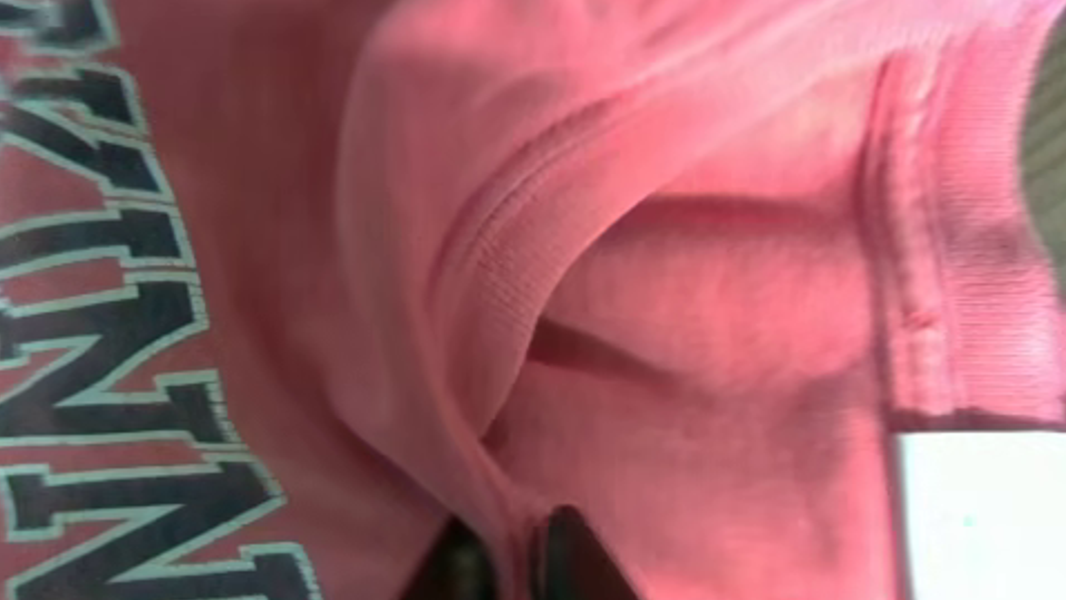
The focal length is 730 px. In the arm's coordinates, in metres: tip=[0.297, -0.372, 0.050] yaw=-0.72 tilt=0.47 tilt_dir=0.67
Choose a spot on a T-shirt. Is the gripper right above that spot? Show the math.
T-shirt: at (248, 322)
Where the gripper would land: (494, 472)
Error right in the image ≈ -0.045 m
Error up in the image ≈ 0.027 m
Image right, in the arm's axes = (cos(yaw), sin(yaw)) = (cos(-0.72), sin(-0.72)) = (0.752, -0.659)
Image up, in the arm's axes = (-sin(yaw), cos(yaw)) = (0.659, 0.752)
Move = error right * image right + error up * image up = -0.045 * (0.752, -0.659) + 0.027 * (0.659, 0.752) = (-0.016, 0.050) m
Goal = tip + move = (0.297, -0.372) + (-0.016, 0.050) = (0.281, -0.322) m
Length of the move = sqrt((-0.016)^2 + 0.050^2) = 0.052 m
Lined up (within 0.02 m)? 0.052 >= 0.02, so no
